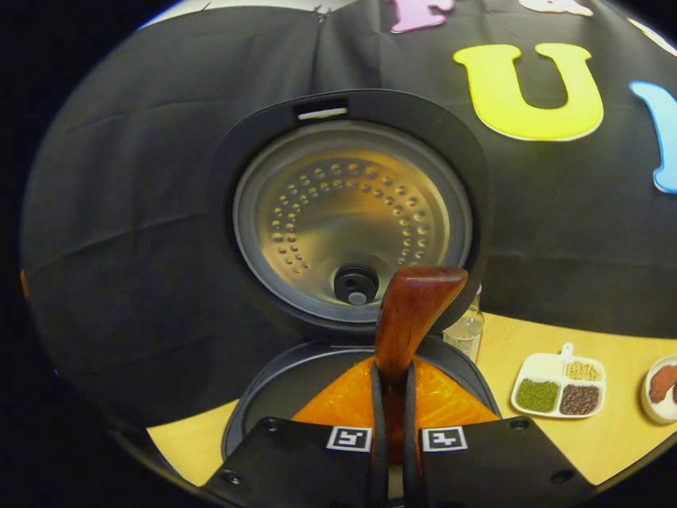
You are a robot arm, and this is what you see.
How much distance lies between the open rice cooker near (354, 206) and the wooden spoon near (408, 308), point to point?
0.109 m
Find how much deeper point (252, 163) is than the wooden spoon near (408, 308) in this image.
0.066 m
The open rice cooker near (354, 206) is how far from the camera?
0.181 m
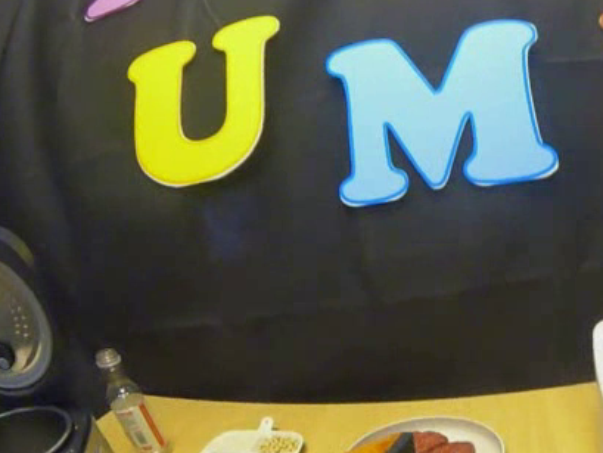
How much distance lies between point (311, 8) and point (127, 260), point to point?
0.639 m
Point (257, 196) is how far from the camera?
0.835 m
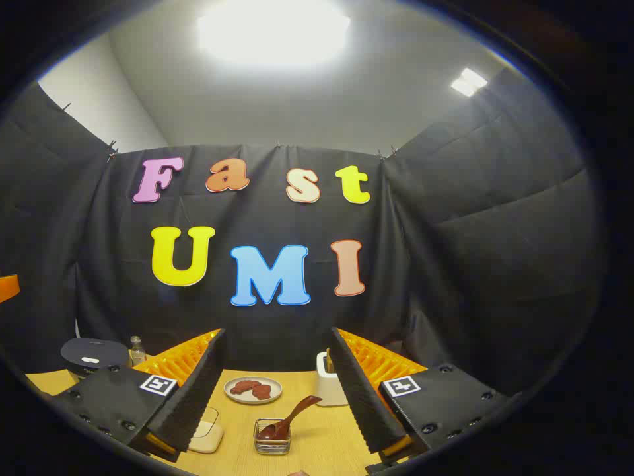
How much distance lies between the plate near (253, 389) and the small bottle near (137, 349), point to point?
0.457 m
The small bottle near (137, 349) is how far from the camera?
0.446 m
